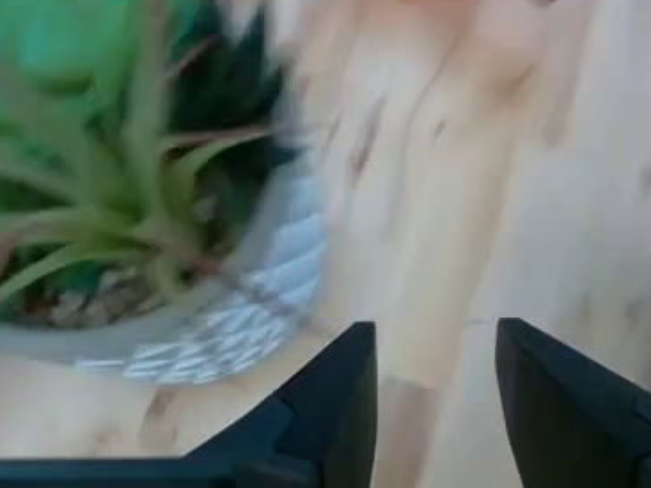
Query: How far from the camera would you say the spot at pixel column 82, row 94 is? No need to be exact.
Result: 16 cm
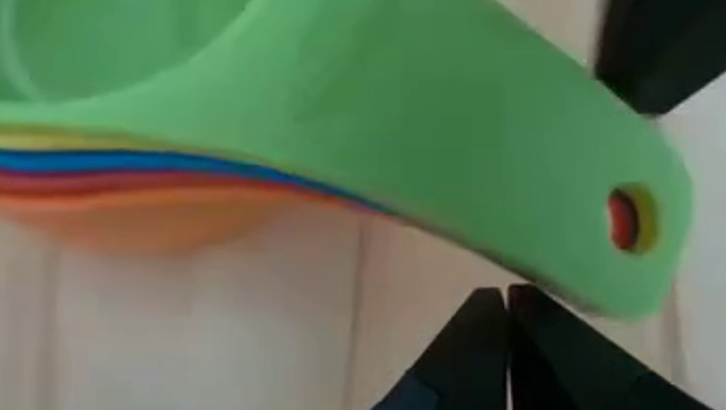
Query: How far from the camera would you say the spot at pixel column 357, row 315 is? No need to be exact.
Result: 15 cm
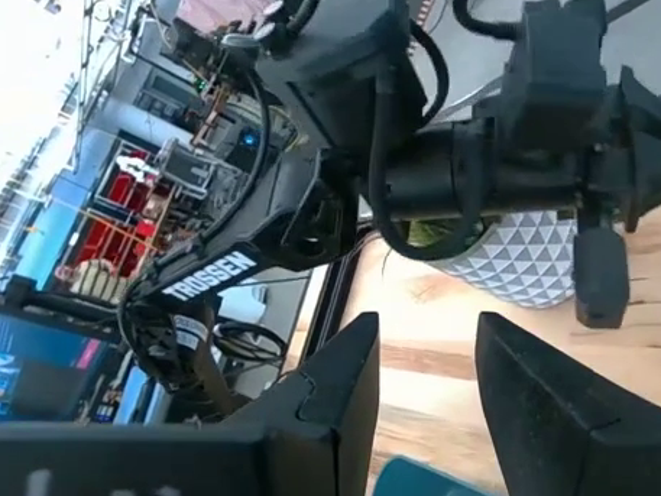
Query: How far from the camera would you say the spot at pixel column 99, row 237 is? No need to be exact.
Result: 541 cm
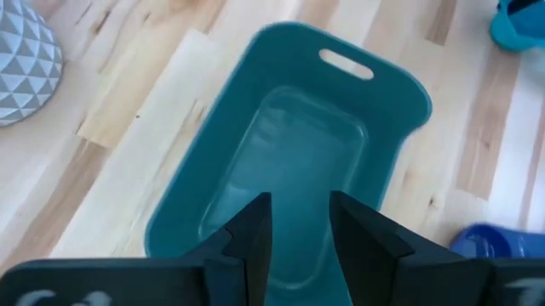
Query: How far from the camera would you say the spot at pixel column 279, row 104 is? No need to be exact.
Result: 28 cm
